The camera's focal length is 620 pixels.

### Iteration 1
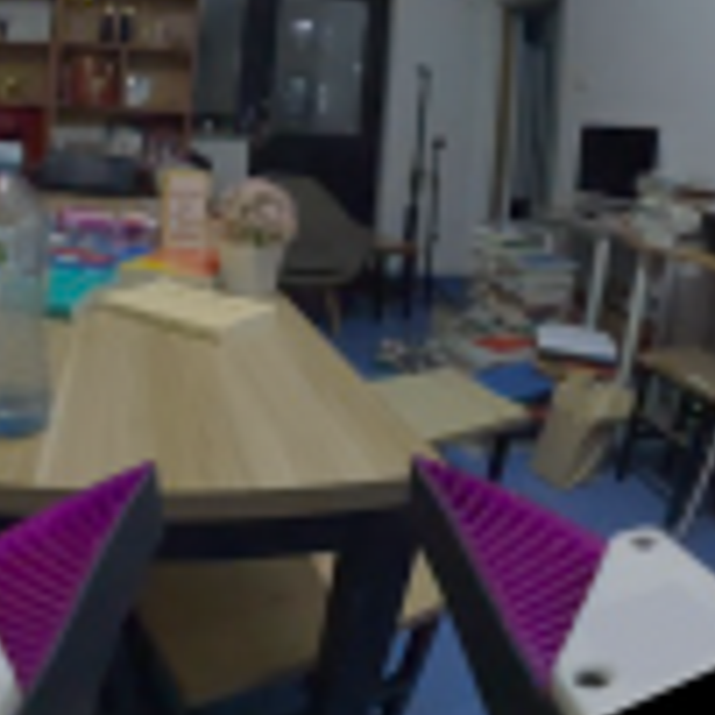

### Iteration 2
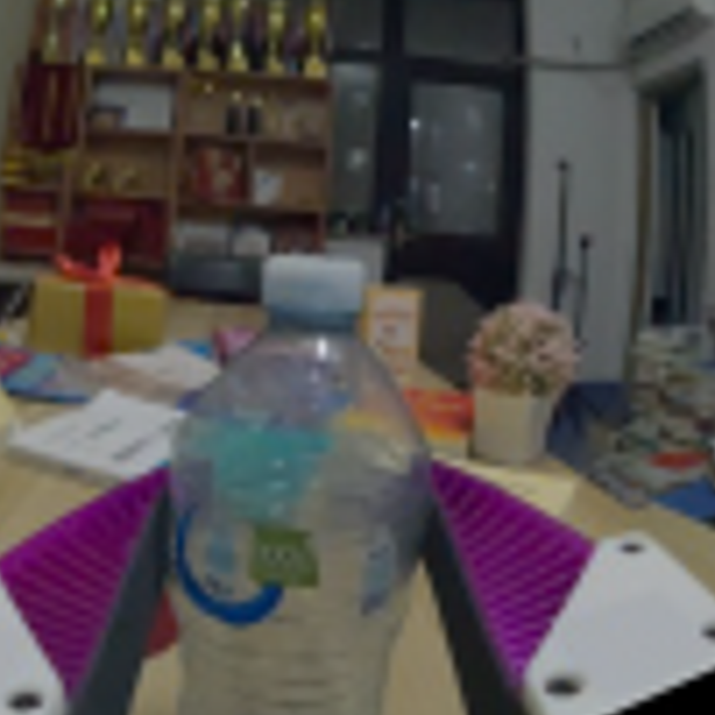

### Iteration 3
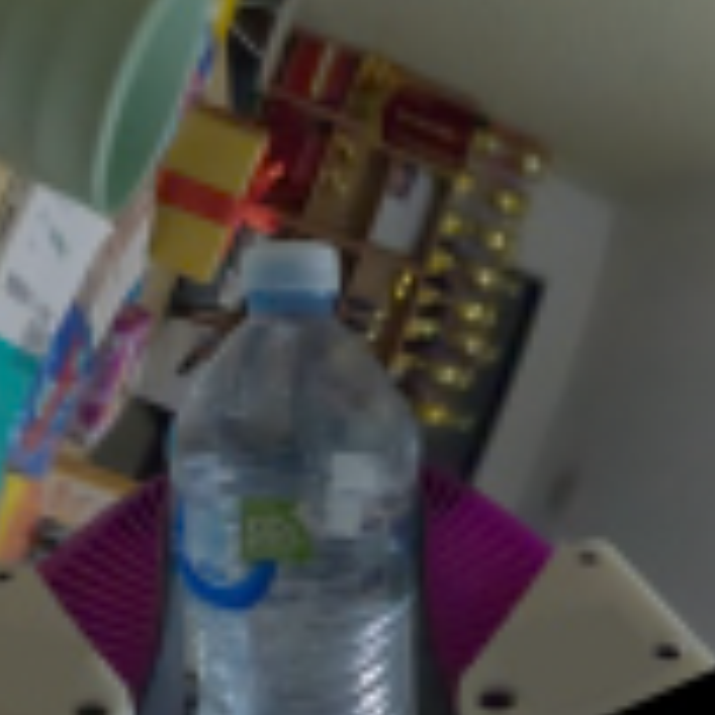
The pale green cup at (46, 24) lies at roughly 0.1 meters from the camera.
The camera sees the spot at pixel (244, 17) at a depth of 2.5 meters.
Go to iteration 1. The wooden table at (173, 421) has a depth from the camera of 0.5 meters.
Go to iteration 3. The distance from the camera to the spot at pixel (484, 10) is 2.2 meters.
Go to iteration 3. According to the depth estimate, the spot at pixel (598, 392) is 3.4 meters from the camera.
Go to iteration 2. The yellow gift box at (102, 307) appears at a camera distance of 0.9 meters.
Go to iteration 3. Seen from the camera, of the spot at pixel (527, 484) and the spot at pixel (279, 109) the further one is the spot at pixel (527, 484).
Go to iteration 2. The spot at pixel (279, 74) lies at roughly 3.0 meters from the camera.
